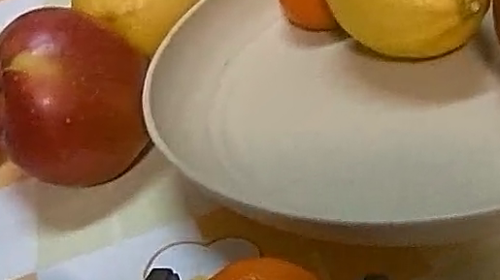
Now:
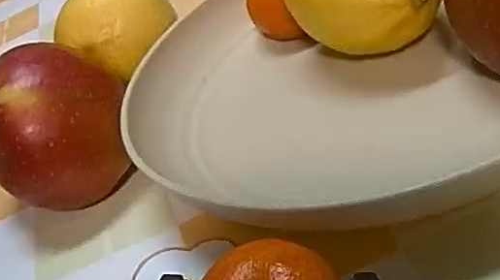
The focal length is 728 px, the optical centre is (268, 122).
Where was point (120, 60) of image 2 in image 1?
[143, 34]
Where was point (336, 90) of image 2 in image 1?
[369, 93]
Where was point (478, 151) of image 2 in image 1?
out of view
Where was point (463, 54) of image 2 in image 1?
out of view
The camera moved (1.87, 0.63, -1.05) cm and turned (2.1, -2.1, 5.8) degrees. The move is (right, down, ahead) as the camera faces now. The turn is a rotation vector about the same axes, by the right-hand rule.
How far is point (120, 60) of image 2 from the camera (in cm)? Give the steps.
Same point in image 1: (143, 34)
Lens distortion: small
Corrected for the turn = (143, 34) rotated by (-2.1, 2.1, -5.8) degrees = (164, 73)
Shift in x = 164 - 120 = 44 px
Pixels from centre = 164 - 268 = -104 px
Depth = (focal length · move right - pixels from centre · move ahead) / shift = (728 · 1.87 - (-104) · (-1.05)) / 44 = (1361.36 - 109.2) / 44 = 1252.16 / 44 = 28.5 cm
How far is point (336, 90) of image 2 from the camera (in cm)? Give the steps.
Same point in image 1: (369, 93)
Lens distortion: small
Corrected for the turn = (369, 93) rotated by (-2.1, 2.1, -5.8) degrees = (394, 108)
Shift in x = 394 - 336 = 58 px
Pixels from centre = 394 - 268 = 126 px
Depth = (focal length · move right - pixels from centre · move ahead) / shift = (728 · 1.87 - 126 · (-1.05)) / 58 = (1361.36 - (-132.3)) / 58 = 1493.66 / 58 = 25.8 cm
